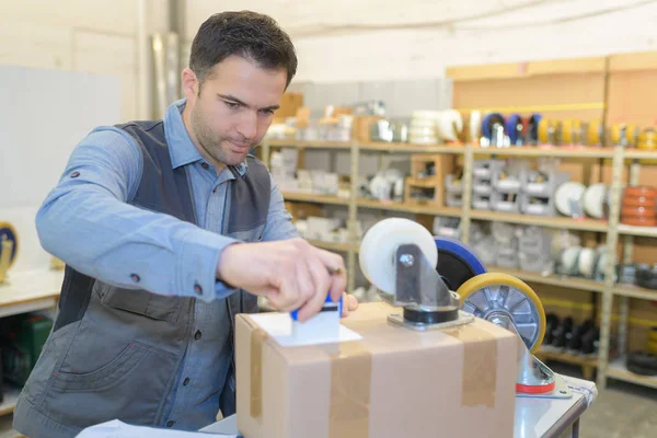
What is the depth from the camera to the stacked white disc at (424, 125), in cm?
435.9
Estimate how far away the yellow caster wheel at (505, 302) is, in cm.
143.1
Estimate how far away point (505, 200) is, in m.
4.152
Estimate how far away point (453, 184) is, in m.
4.355
